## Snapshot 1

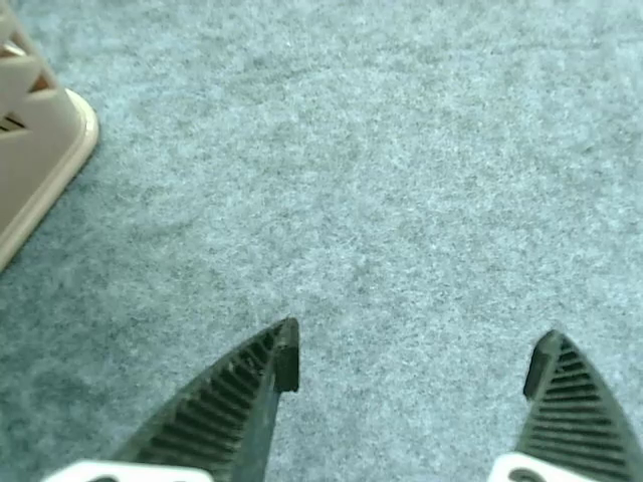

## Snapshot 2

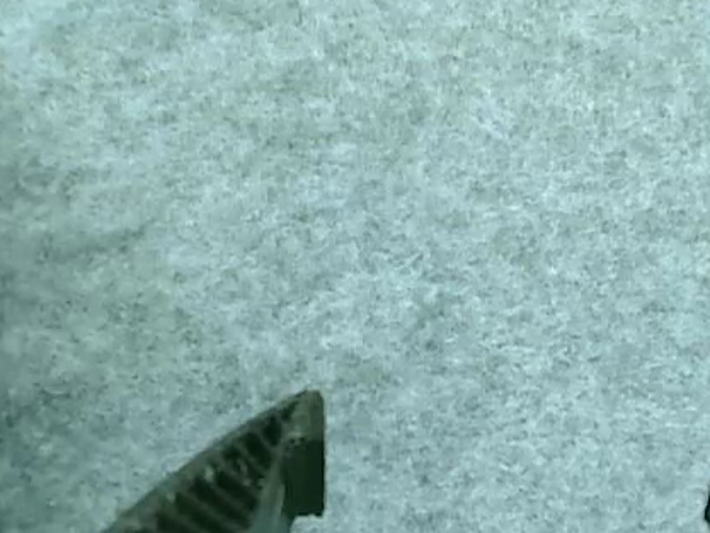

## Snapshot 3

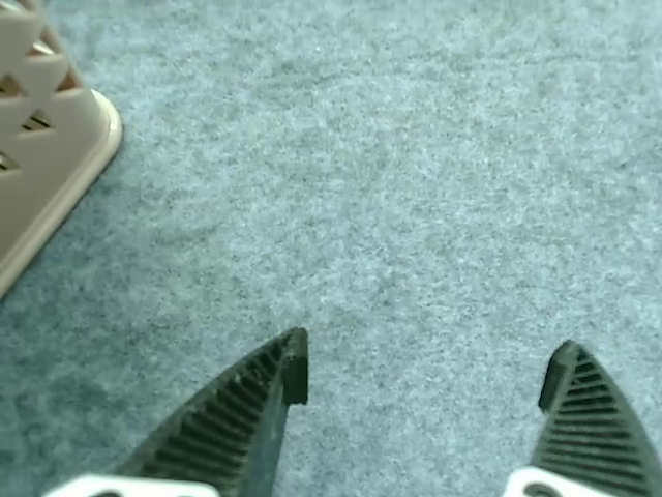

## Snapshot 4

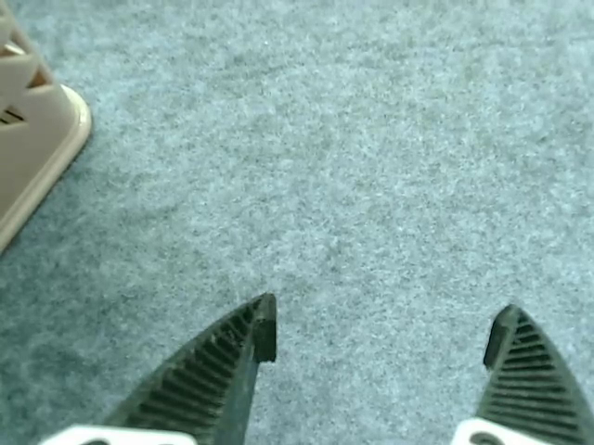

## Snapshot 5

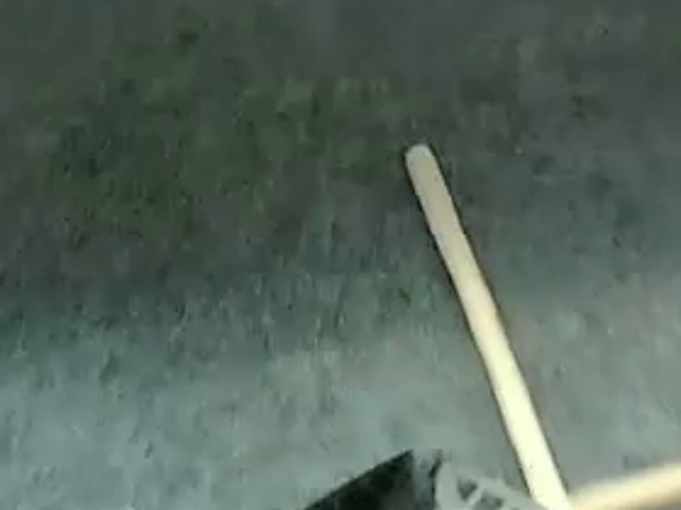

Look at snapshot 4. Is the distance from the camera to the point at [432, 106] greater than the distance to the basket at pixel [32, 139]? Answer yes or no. Yes.
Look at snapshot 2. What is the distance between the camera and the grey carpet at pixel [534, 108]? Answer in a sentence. I'd say 0.187 m.
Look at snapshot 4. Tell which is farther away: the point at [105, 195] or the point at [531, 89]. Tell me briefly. The point at [531, 89].
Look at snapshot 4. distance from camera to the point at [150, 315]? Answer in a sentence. It's roughly 0.156 m from the lens.
